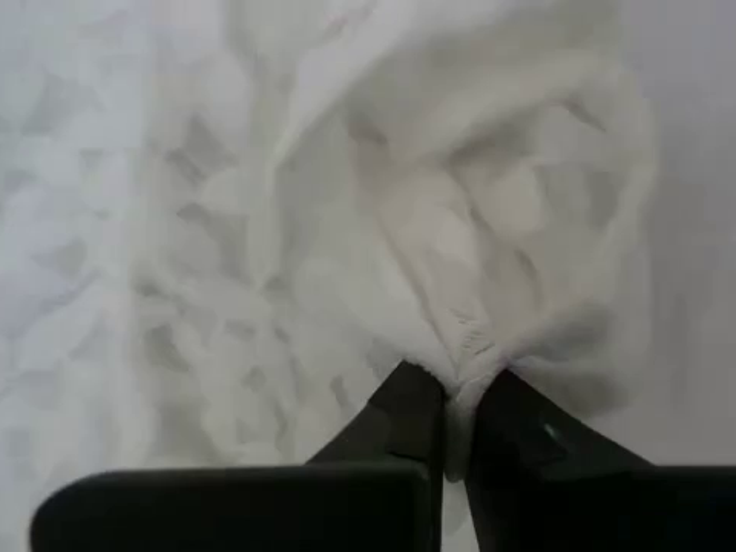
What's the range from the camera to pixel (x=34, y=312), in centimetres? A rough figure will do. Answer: Close to 13 centimetres.
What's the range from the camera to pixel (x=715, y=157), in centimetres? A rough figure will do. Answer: Close to 11 centimetres.
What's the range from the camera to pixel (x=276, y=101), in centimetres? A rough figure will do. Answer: Close to 12 centimetres.
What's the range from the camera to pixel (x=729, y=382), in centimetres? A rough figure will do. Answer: Close to 12 centimetres.
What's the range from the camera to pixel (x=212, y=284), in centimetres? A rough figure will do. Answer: Close to 13 centimetres.
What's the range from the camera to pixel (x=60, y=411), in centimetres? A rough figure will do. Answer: Close to 13 centimetres.
